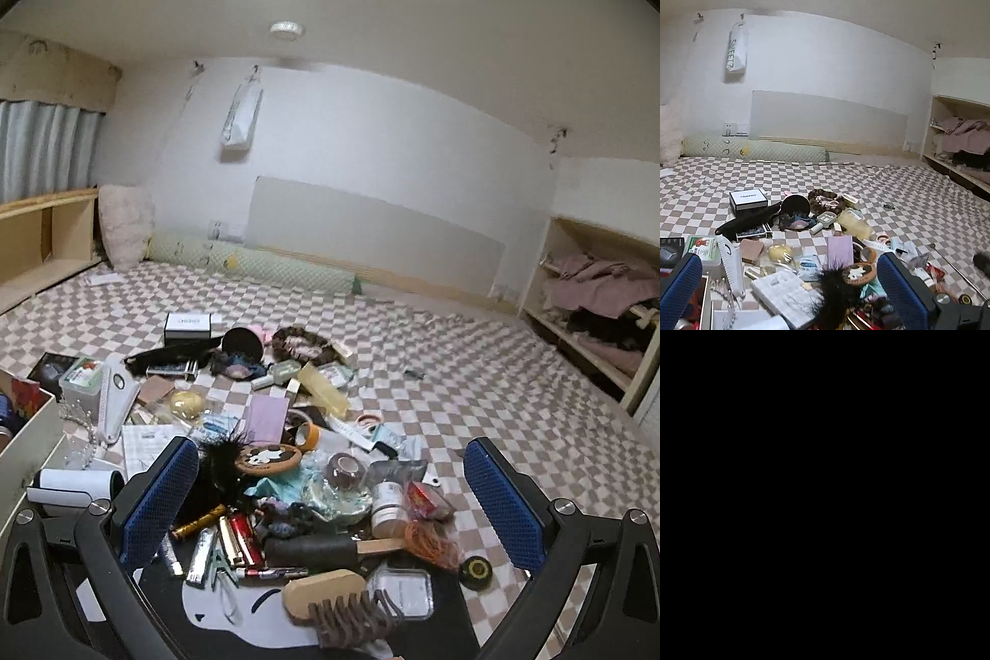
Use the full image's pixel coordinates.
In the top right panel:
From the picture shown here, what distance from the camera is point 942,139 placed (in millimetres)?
1524

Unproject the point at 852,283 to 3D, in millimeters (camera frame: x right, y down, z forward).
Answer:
(67, 241, 381)

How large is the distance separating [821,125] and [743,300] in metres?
1.182

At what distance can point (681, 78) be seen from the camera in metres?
0.991

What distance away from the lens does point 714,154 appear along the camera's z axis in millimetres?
1071

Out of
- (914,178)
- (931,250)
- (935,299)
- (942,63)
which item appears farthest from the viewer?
(942,63)

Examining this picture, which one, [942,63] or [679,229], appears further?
[942,63]

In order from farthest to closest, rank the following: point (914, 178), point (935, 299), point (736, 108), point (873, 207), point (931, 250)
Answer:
point (914, 178) > point (736, 108) > point (873, 207) > point (931, 250) > point (935, 299)

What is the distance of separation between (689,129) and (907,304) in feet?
4.565

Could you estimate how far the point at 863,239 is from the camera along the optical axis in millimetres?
609

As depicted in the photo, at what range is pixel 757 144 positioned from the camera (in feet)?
3.916

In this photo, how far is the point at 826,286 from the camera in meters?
0.359

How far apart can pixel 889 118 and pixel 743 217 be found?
1.312 meters

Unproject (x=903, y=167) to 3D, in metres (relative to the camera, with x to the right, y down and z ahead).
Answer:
(0.576, 0.005, 1.448)

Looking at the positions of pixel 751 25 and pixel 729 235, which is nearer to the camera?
pixel 729 235

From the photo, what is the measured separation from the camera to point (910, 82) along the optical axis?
1.471 m

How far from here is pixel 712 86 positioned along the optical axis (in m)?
1.079

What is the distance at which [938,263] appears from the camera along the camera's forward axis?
54.4cm

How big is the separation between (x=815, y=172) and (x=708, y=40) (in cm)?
105.3

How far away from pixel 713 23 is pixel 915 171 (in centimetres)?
166.5

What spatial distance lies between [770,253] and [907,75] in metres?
1.567

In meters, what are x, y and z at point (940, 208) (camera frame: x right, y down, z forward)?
(0.599, 0.194, 0.932)

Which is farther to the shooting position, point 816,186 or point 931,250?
point 816,186
